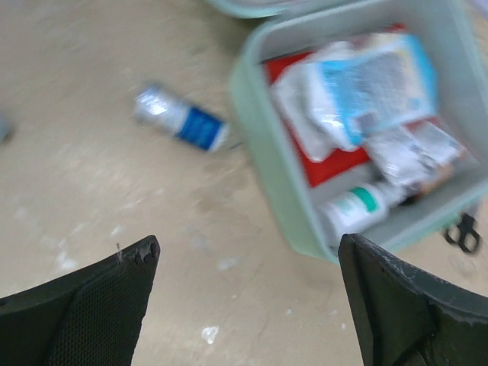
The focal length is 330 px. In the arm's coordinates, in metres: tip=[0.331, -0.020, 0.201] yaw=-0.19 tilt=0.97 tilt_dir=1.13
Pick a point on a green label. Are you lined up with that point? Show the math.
Green label: at (358, 191)
Where the gripper would land if it went straight down: (197, 228)
Gap right in the image: about 0.156 m
Gap up in the image: about 0.038 m
Image right, in the arm's axes = (cos(yaw), sin(yaw)) = (cos(-0.19), sin(-0.19)) = (0.982, -0.189)
Image up, in the arm's axes = (-sin(yaw), cos(yaw)) = (0.189, 0.982)
Move = gap right * image right + gap up * image up = 0.156 * (0.982, -0.189) + 0.038 * (0.189, 0.982) = (0.160, 0.008) m
Target = tip + move = (0.331, -0.020) + (0.160, 0.008) = (0.491, -0.012) m
Length of the move = sqrt(0.160^2 + 0.008^2) = 0.160 m
Lined up (within 0.02 m)? 0.160 >= 0.02, so no
